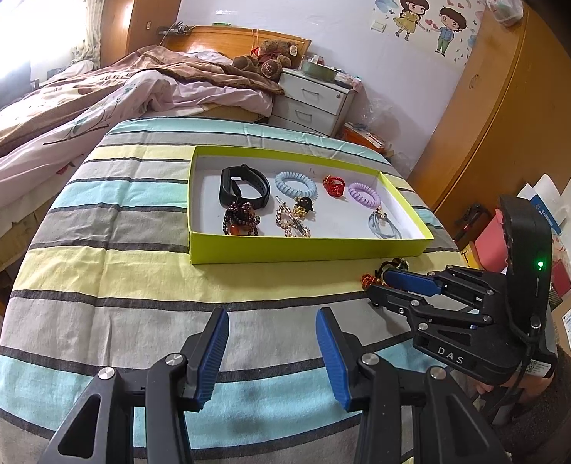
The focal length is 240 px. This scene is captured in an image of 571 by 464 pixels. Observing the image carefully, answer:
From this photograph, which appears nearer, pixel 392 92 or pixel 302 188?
pixel 302 188

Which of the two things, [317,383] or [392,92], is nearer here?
[317,383]

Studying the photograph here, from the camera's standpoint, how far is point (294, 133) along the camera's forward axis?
443mm

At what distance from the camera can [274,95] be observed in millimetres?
1196

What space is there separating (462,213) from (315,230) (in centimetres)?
98.5

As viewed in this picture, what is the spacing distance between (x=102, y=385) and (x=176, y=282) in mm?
114

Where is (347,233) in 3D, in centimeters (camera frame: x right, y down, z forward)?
(6.9, 0.1, 25.8)

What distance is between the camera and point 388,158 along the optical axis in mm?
1583

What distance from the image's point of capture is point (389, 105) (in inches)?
54.52

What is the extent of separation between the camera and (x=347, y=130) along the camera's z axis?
1394 mm

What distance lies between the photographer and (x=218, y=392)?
114mm

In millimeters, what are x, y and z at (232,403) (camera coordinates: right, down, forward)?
(-31, 101, 111)

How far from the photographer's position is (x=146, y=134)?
312mm

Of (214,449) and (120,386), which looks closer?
(120,386)

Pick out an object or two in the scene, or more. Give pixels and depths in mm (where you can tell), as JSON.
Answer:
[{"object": "bed", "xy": [66, 113]}, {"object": "cloth-covered table", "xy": [122, 283], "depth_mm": 141}, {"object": "white nightstand", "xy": [311, 102], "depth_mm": 1180}, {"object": "wooden wardrobe", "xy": [488, 117]}]

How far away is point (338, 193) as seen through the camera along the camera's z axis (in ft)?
0.997

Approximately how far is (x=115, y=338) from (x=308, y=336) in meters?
0.137

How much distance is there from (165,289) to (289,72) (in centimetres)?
134.9
